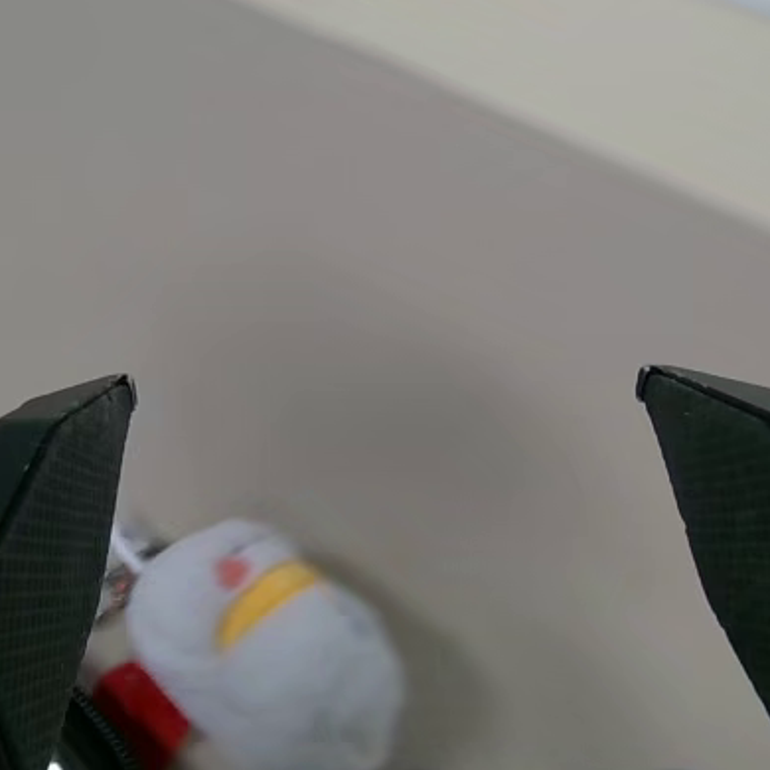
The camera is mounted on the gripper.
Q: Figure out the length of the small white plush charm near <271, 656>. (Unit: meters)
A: approx. 0.077 meters
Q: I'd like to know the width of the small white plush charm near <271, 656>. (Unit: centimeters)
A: approx. 4.8 centimeters
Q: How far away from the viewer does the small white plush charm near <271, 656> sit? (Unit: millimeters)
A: approx. 188 millimeters
